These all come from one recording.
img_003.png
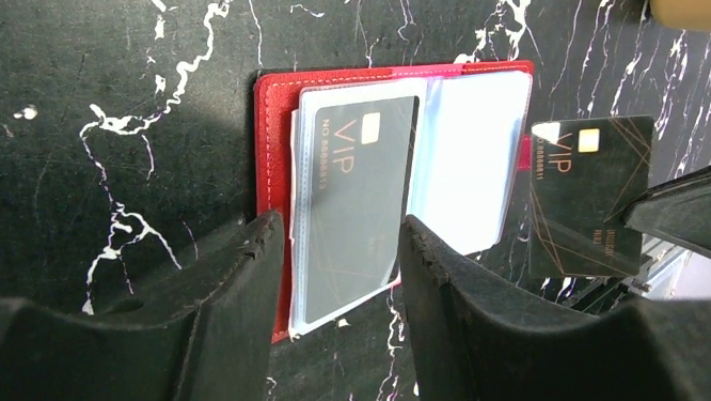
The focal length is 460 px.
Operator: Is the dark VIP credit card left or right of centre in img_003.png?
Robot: right
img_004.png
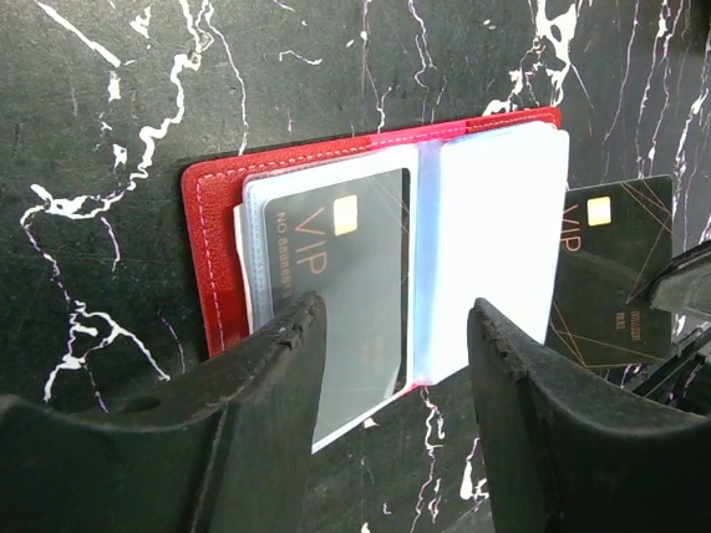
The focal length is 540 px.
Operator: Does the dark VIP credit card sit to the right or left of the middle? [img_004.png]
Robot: right
